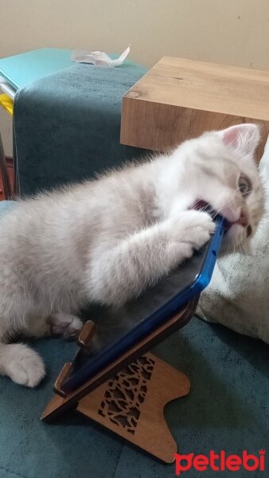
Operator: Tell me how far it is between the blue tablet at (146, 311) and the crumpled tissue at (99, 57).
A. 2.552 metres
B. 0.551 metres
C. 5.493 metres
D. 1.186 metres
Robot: B
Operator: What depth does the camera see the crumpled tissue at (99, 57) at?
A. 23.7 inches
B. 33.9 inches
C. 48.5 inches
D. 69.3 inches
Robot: B
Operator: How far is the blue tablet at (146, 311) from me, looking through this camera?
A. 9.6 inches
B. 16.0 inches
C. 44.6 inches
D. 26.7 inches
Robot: B
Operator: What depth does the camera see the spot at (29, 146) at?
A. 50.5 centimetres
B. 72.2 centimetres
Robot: B
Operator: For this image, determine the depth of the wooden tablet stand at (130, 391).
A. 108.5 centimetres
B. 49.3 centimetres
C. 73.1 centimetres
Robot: B
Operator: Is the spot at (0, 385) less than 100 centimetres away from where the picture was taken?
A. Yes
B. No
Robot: A
